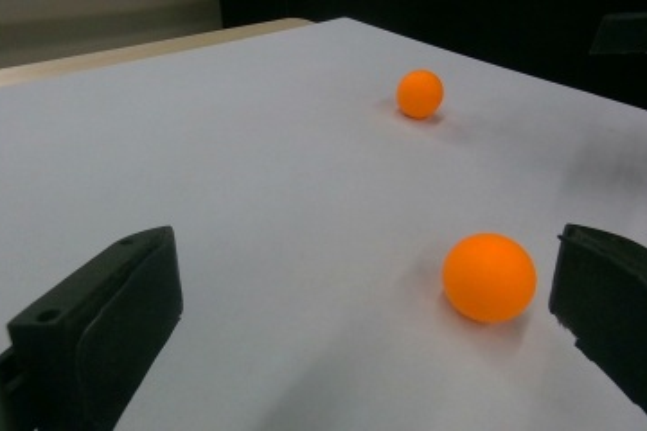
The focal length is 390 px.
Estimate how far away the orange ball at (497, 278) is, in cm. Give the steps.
Physical span: about 3.9 cm
Endpoints: (443, 278), (536, 278)
Span in pixels = 536 - 443 = 93 px
Depth = focal length * physical span / span in pixels = 390 * 3.9 / 93 = 16.4 cm
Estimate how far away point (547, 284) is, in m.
0.21
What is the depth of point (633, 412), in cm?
15.8
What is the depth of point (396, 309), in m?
0.19
